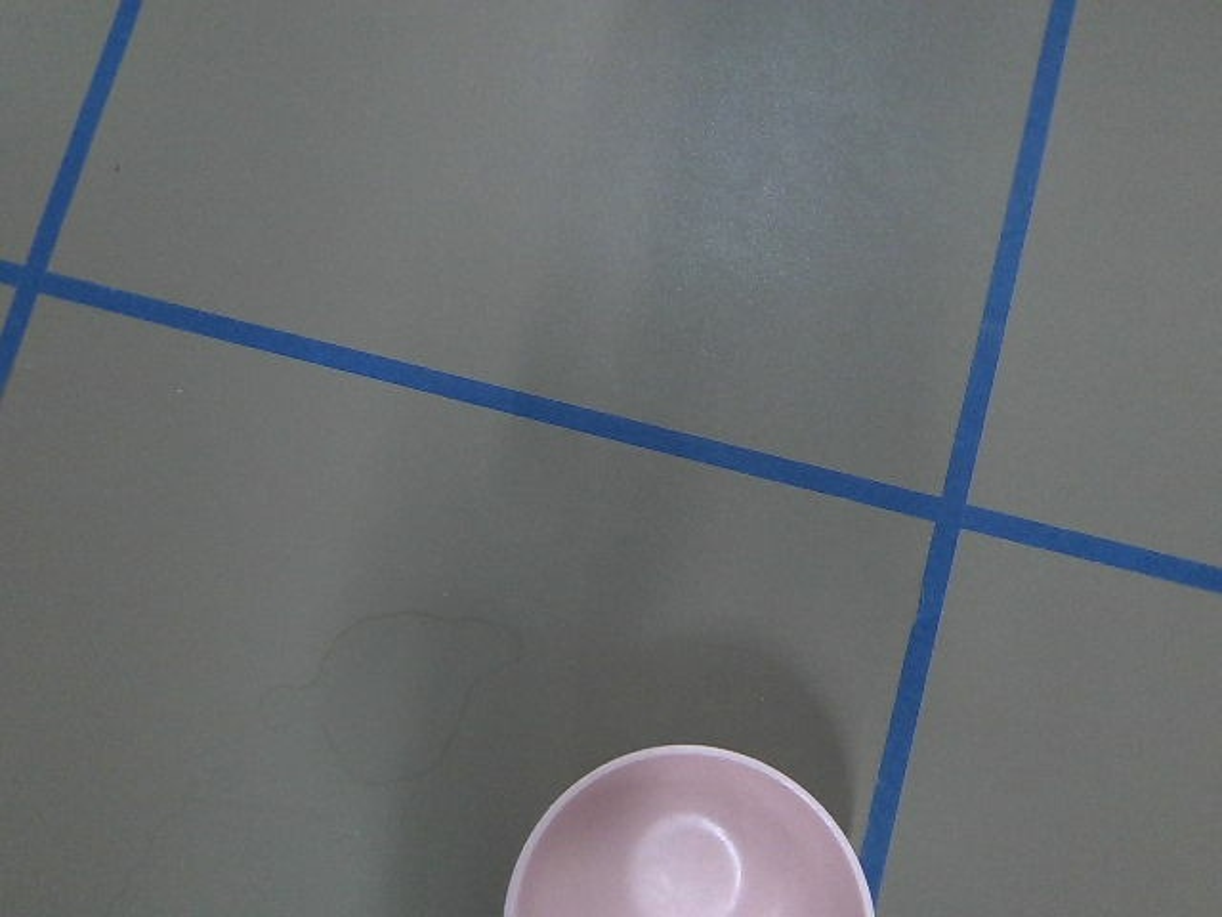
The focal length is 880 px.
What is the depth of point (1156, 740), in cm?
33.9
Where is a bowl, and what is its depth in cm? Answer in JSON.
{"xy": [676, 830], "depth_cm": 34.1}
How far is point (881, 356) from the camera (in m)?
0.36
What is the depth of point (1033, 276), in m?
0.36
